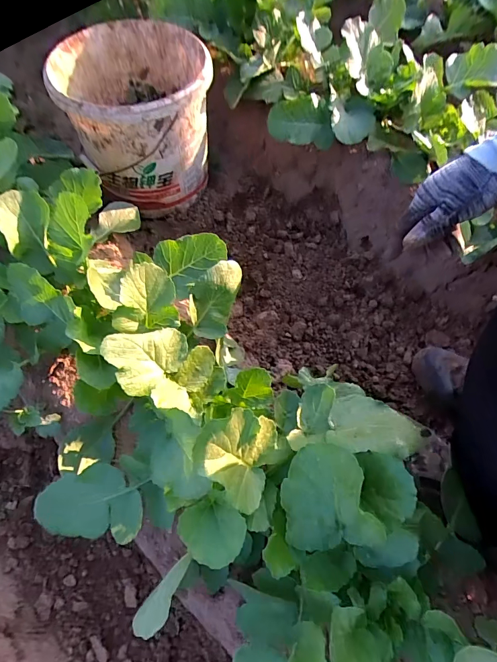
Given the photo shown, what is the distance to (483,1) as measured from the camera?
0.732 metres

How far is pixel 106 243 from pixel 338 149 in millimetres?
450

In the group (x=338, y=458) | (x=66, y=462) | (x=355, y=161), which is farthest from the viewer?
(x=355, y=161)

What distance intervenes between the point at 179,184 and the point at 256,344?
0.344 metres

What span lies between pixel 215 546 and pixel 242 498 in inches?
1.98

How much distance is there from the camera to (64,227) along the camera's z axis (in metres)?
0.496

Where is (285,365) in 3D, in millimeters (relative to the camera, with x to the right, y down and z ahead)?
(61, 58, 630)

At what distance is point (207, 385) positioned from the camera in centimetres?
47.3

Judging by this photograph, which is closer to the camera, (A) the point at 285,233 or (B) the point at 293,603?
(B) the point at 293,603

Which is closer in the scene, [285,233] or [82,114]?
[82,114]

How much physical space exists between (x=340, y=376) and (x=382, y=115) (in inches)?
18.59

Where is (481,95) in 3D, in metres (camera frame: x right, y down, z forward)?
(0.389, -0.394, 0.629)

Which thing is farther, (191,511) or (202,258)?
(202,258)

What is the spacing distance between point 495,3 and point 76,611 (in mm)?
1289

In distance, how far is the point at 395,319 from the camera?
0.689 m

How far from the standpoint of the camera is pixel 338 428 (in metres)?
0.425

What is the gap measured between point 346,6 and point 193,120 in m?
0.454

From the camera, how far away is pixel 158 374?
1.450 feet

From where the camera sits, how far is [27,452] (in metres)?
0.638

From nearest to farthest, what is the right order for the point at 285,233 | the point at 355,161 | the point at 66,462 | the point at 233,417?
the point at 233,417 < the point at 66,462 < the point at 355,161 < the point at 285,233

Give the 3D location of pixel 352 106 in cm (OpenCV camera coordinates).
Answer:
(19.2, -41.6, 69.9)

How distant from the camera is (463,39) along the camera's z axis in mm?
802

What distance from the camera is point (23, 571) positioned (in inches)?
21.87
